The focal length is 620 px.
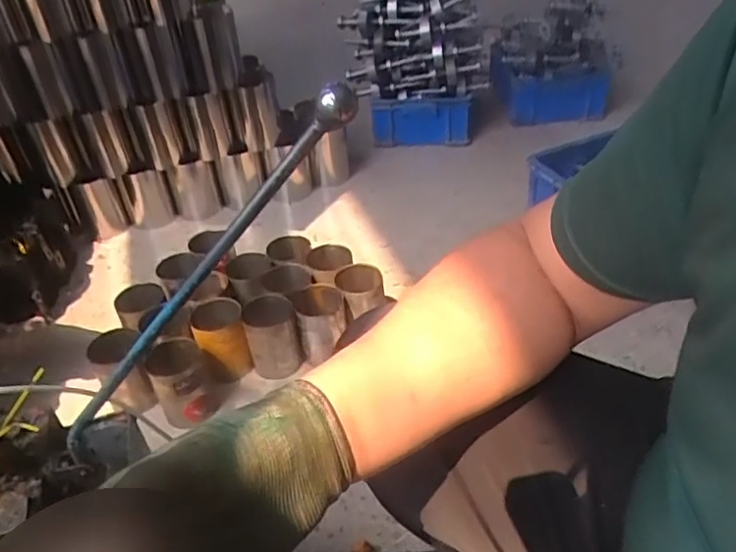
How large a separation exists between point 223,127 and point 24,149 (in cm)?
47.7

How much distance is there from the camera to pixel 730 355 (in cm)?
27.9

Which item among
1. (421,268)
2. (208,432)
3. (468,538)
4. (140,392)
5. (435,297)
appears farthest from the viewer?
(421,268)

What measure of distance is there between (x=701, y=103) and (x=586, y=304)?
0.177 metres

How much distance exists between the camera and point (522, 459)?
44.6cm

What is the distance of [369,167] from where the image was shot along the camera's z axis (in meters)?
1.758

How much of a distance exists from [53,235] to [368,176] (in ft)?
2.719

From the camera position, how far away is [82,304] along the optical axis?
137.6 centimetres

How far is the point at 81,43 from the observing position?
142.6cm

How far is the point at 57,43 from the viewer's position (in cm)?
140.8

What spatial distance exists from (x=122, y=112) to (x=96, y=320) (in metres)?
0.527

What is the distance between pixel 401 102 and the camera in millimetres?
1732

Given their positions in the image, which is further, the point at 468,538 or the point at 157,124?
the point at 157,124

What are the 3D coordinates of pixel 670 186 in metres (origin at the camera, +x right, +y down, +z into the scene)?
(0.149, -0.044, 0.302)

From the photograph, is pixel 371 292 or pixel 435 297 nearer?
pixel 435 297

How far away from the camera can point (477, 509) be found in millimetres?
451

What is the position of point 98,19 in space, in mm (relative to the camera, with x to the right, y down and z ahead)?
(-624, -595, 1426)

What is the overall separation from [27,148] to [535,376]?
1.468 metres

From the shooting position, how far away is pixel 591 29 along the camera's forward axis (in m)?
1.758

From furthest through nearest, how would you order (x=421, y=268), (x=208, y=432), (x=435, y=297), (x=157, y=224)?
(x=157, y=224) → (x=421, y=268) → (x=435, y=297) → (x=208, y=432)

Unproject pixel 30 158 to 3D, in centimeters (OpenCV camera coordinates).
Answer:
(-81.8, -28.5, 149.5)

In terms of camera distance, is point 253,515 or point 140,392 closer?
point 253,515

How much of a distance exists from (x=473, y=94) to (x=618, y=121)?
42.2cm
